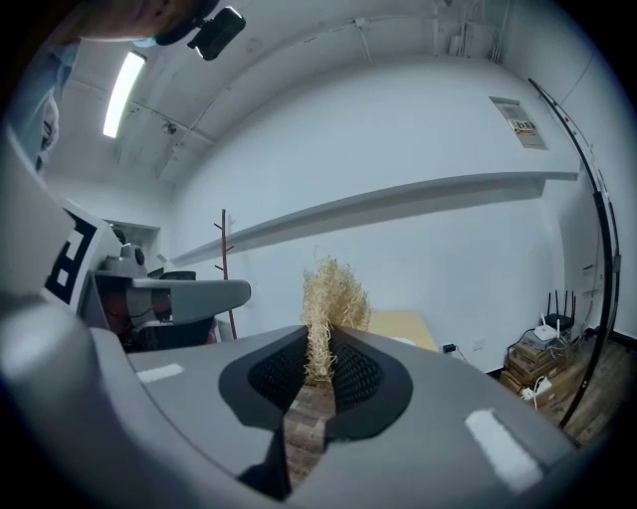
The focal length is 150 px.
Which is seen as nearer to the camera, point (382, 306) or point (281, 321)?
point (382, 306)

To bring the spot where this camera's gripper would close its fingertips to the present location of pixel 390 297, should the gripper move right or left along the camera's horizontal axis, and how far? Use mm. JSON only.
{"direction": "right", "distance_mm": 452}

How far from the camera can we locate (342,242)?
1.03 metres

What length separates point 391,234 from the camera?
0.90 metres

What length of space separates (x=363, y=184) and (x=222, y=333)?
2.16 m

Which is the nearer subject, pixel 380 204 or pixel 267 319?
pixel 380 204

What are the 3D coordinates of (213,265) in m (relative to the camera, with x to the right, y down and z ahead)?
(-1.351, 0.172, 1.657)

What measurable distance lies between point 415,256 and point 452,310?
16.60 inches

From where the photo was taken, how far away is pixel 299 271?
3.788ft

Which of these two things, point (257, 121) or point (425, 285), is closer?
point (425, 285)

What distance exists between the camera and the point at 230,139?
1481 mm

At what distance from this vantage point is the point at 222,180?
143.7cm

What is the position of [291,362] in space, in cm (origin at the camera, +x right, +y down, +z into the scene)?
(-1.8, 6.7, 7.9)

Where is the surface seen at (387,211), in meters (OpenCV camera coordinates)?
(0.438, -0.269, 0.916)

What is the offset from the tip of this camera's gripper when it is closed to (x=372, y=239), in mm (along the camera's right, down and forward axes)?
(347, -140, 842)

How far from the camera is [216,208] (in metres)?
1.44

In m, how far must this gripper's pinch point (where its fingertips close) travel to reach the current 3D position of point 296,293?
1.10

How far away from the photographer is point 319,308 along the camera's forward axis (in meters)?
0.10

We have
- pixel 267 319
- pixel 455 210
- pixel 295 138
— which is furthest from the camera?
pixel 267 319

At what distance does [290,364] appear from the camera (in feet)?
0.26

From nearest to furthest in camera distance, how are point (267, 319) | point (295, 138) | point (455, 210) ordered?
point (455, 210) → point (295, 138) → point (267, 319)

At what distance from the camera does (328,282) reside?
108 mm

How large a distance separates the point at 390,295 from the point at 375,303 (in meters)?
0.11

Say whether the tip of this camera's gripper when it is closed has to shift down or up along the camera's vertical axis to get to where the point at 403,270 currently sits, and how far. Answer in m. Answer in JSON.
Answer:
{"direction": "down", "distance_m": 0.063}

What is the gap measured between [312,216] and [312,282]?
1064 mm

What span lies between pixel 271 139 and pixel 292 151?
353 millimetres

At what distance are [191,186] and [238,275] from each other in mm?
1823
